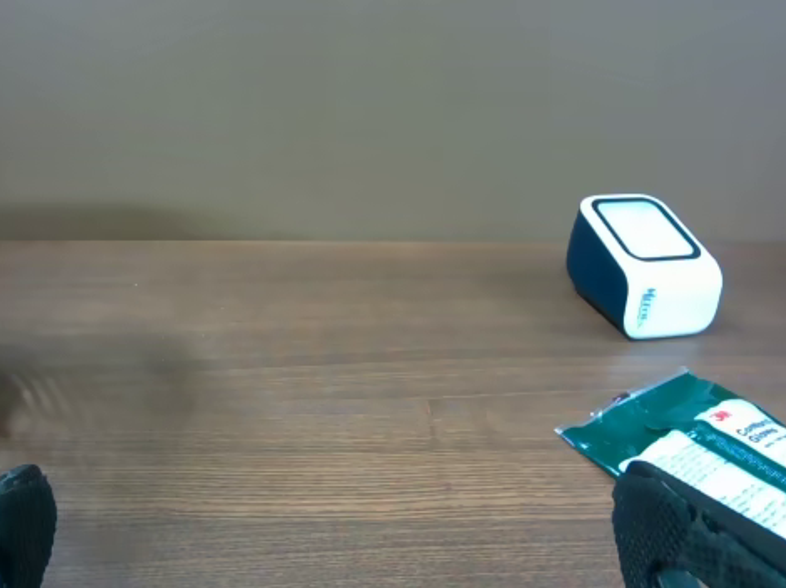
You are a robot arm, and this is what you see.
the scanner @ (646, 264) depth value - 44.2 centimetres
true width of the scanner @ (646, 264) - 14.6 centimetres
